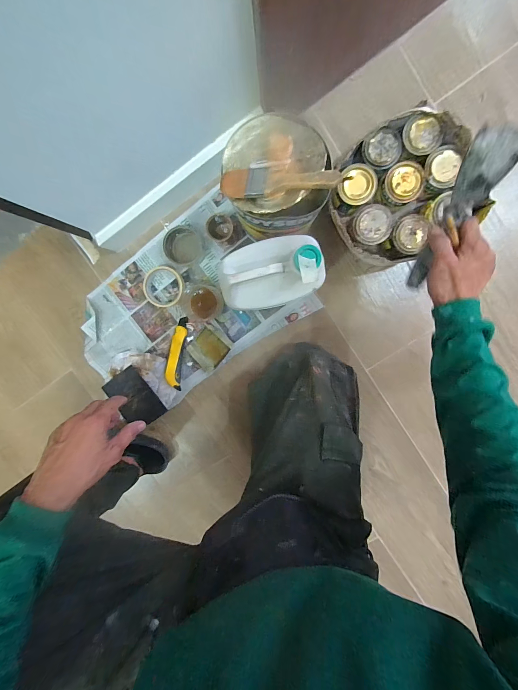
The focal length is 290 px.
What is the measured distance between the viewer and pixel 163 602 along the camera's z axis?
1.282 ft

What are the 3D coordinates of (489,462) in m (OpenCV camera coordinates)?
(0.256, 0.130, 0.317)

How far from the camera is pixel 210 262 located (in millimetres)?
648

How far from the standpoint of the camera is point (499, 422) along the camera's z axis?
327 millimetres

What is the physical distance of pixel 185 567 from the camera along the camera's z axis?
420mm

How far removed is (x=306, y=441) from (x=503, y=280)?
557 mm

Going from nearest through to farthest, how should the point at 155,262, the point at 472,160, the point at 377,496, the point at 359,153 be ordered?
the point at 472,160 < the point at 359,153 < the point at 155,262 < the point at 377,496

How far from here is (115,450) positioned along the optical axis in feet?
1.163

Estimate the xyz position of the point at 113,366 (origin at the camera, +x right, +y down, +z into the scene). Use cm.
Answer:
(-34.7, 5.1, 68.1)

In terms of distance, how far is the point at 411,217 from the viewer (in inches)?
21.33

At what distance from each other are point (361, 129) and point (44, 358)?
91.5 cm

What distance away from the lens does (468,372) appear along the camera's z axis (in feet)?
1.153

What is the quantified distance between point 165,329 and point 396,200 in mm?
552

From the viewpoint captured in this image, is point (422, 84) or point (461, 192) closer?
point (461, 192)

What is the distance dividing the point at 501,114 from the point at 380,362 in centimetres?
55.1

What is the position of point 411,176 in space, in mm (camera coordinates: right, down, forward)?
(282, -311, 529)

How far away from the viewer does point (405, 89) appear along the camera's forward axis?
591 mm

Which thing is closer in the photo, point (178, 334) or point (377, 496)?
point (178, 334)

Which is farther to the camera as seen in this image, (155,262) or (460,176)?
(155,262)

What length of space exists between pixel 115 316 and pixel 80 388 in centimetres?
21.3

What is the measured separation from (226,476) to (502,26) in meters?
1.121

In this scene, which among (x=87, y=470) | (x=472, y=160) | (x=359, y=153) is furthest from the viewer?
(x=359, y=153)

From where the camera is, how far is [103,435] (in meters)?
0.343
